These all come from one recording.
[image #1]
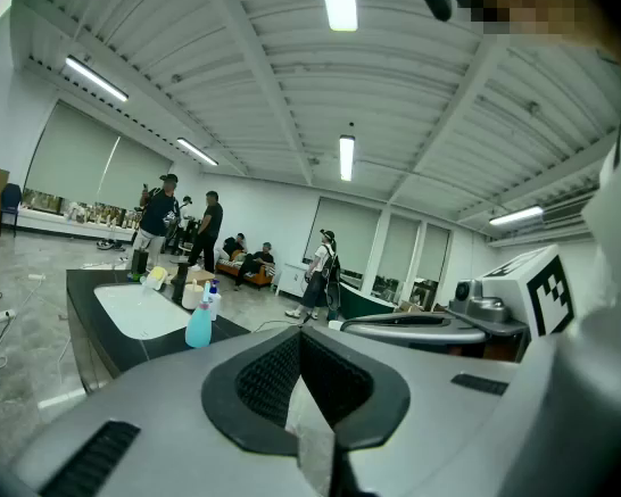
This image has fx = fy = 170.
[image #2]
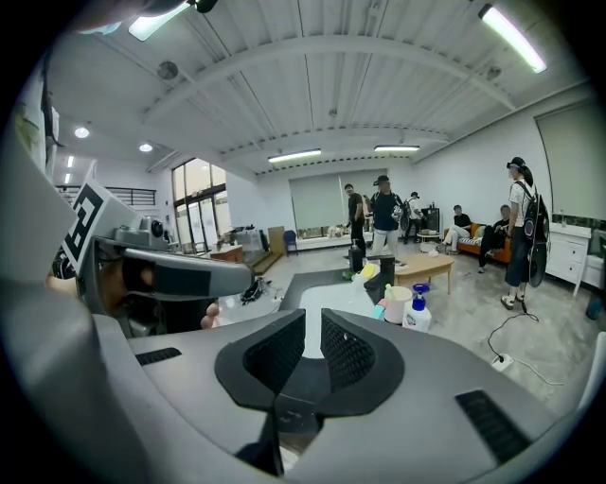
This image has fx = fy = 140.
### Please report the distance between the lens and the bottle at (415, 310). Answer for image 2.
~0.26 meters.

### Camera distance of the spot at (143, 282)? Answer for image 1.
~0.60 meters.

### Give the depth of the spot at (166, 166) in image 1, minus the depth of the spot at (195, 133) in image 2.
1.88 meters.

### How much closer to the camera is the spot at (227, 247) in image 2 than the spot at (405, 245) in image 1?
1.33 meters.

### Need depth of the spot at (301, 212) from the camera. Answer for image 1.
~4.12 meters.

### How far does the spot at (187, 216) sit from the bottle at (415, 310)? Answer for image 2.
~7.04 meters.

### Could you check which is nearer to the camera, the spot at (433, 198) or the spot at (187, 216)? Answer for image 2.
The spot at (433, 198).

